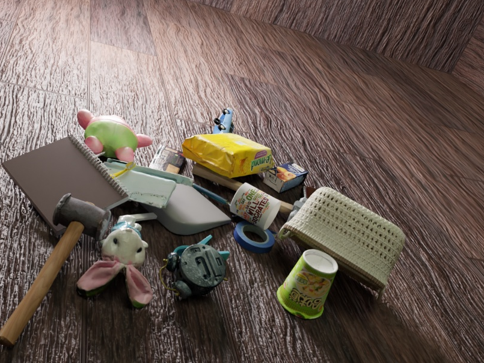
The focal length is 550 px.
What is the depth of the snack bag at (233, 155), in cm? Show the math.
Opposite edges: (185, 138), (267, 171)
True span across the view ≈ 22.6 cm
Span in the image = sqrt((267 - 185)^2 + (171 - 138)^2) = 88 px
Distance from the camera = focal length * true span / span in the image = 550 * 22.6 / 88 = 141.2 cm
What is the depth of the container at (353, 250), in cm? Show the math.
Opposite edges: (290, 213), (389, 276)
True span across the view ≈ 24.6 cm
Span in the image = sqrt((389 - 290)^2 + (276 - 213)^2) = 117 px
Distance from the camera = focal length * true span / span in the image = 550 * 24.6 / 117 = 115.6 cm
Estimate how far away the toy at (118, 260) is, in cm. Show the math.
Opposite edges: (136, 214), (136, 308)
True span across the view ≈ 16.8 cm
Span in the image = 308 - 214 = 94 px
Distance from the camera = focal length * true span / span in the image = 550 * 16.8 / 94 = 98.3 cm
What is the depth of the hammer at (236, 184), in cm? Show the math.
Opposite edges: (193, 170), (311, 194)
True span across the view ≈ 29.7 cm
Span in the image = sqrt((311 - 193)^2 + (194 - 170)^2) = 120 px
Distance from the camera = focal length * true span / span in the image = 550 * 29.7 / 120 = 136.1 cm
